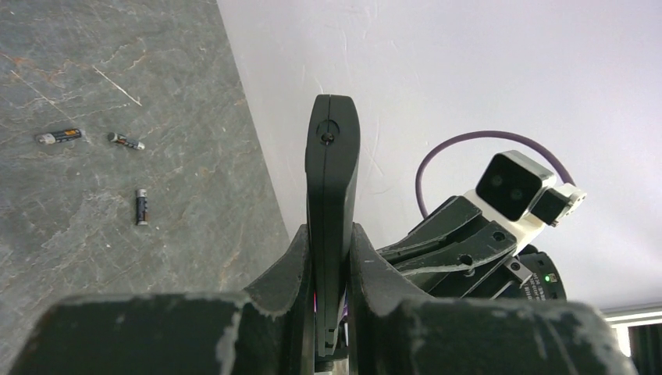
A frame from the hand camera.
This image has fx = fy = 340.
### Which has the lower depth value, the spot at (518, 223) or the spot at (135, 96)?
The spot at (518, 223)

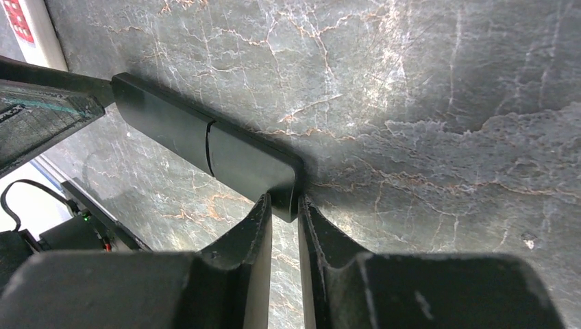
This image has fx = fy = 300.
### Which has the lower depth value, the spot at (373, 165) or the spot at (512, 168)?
The spot at (512, 168)

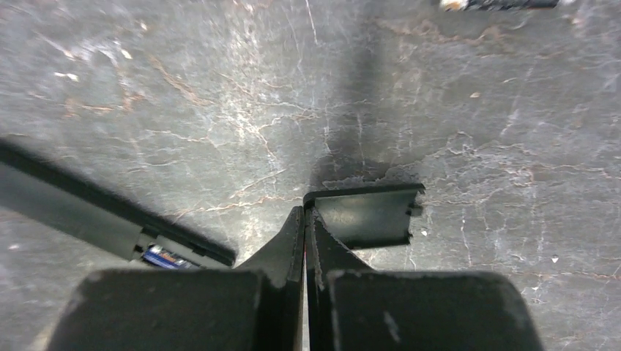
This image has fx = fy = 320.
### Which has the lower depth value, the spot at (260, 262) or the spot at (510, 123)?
The spot at (260, 262)

